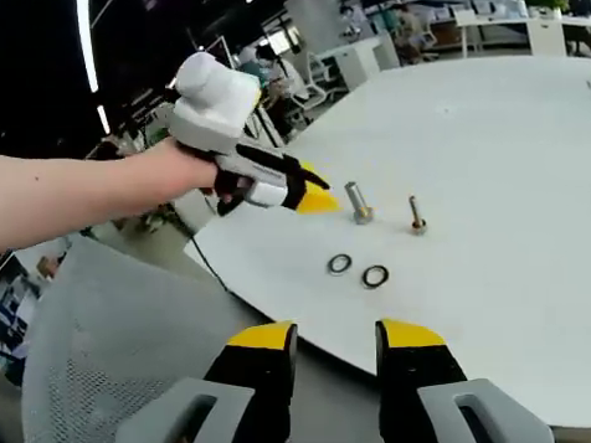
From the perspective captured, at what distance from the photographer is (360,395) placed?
21.3cm

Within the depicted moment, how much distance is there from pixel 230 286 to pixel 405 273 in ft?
0.965

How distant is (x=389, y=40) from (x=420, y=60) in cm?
81.4

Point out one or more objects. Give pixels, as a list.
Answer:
- mesh chair [107, 357]

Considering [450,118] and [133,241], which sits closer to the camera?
[450,118]

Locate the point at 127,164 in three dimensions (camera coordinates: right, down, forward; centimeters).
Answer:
(-14.8, -4.7, 19.1)

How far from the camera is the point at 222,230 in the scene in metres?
0.619

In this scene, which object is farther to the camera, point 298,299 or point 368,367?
point 298,299

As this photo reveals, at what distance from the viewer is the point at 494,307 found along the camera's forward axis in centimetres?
20.0

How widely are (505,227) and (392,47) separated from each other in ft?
12.780

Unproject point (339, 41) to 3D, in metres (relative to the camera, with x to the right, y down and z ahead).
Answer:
(0.816, -3.716, 4.459)

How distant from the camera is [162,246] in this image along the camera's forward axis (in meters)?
3.084

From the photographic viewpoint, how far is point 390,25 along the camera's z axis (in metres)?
2.844

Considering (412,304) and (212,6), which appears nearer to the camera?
(412,304)

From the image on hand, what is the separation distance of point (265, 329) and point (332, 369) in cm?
19.6

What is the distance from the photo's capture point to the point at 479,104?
1.565 ft

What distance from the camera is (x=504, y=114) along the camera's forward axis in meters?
0.402

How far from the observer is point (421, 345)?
0.267 ft
